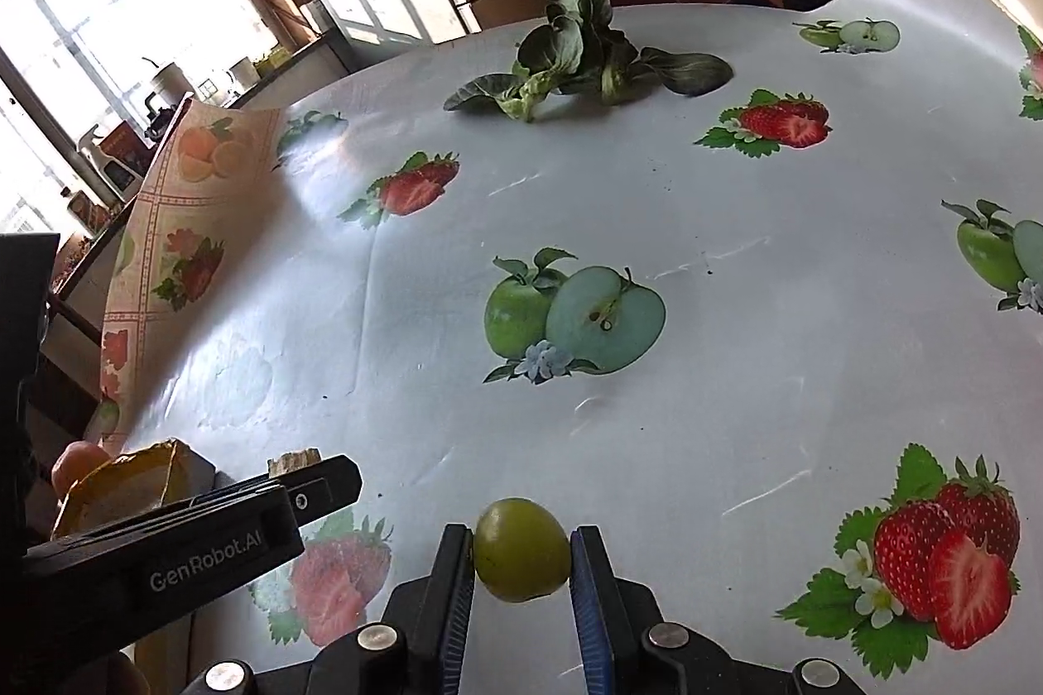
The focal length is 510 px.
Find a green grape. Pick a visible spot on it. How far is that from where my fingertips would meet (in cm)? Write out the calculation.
Where the fingertips would meet: pixel (521, 548), depth ≈ 12.9 cm
Green grape: pixel (521, 548), depth ≈ 11.3 cm
Ahead = object depth - fingertip depth = 11.3 - 12.9 = -1.6 cm
Right of the fingertips ≈ 0.0 cm
Down from the fingertips ≈ -0.5 cm
Total distance = √(ahead² + right² + down²) = √((-1.6)² + 0.0² + (-0.5)²) = 1.7 cm
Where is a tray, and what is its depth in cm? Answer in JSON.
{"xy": [132, 486], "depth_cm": 31.9}
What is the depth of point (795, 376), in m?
0.18
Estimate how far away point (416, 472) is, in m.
0.24
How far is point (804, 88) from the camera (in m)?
0.26
